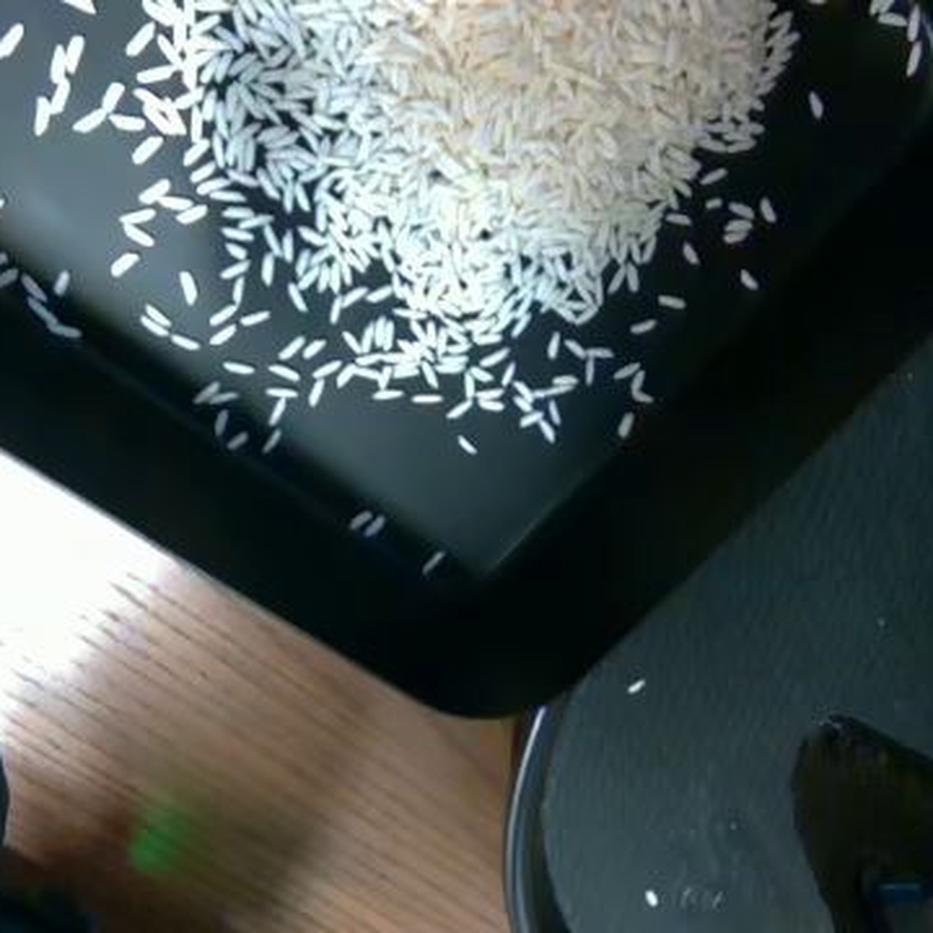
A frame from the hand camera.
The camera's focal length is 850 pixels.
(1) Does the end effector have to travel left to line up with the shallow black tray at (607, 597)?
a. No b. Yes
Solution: a.
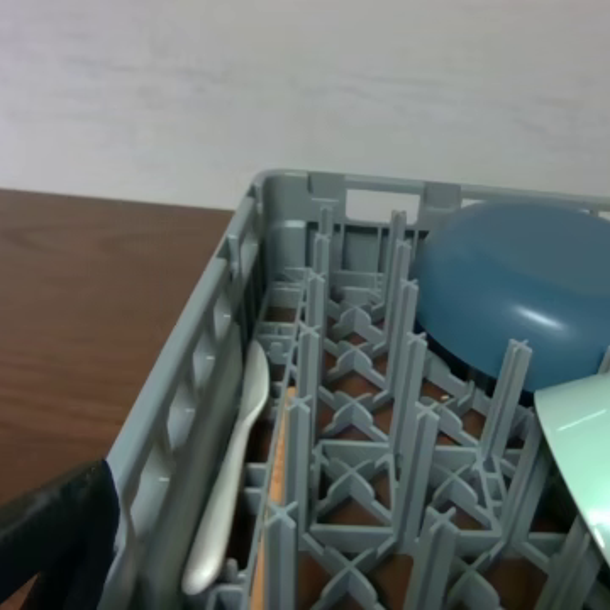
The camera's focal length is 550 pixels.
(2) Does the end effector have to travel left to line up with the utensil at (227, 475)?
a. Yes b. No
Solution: a.
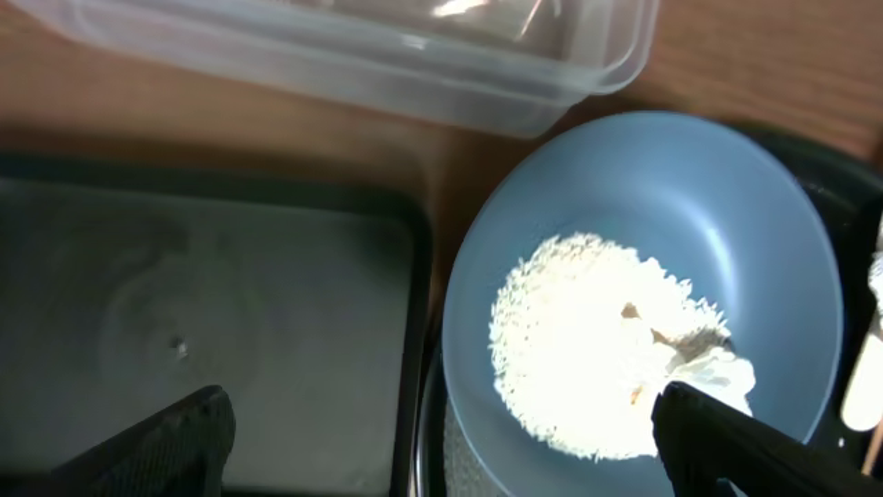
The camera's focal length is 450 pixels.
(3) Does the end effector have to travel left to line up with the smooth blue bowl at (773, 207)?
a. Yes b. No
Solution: b.
